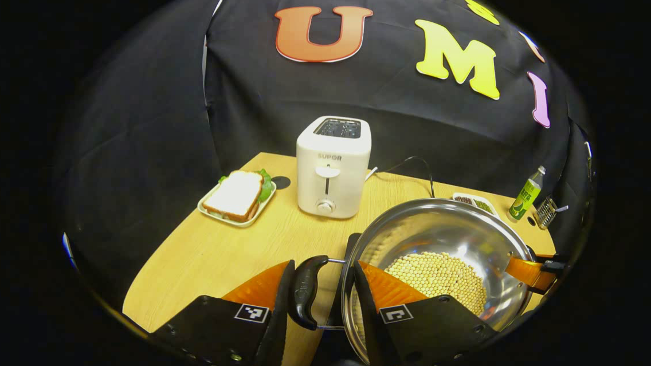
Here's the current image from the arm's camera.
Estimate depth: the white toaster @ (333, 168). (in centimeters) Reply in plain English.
Relative to the camera, the white toaster @ (333, 168) sits at a depth of 26.4 cm.

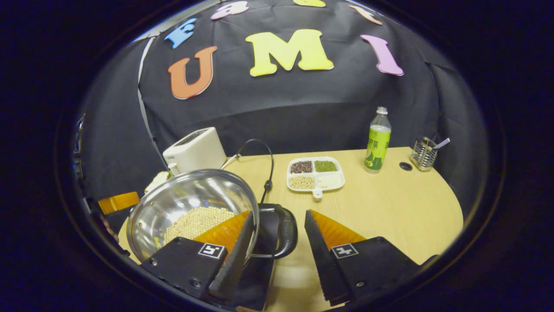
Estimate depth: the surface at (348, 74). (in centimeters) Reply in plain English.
Relative to the camera, the surface at (348, 74) sits at a depth of 44.2 cm.

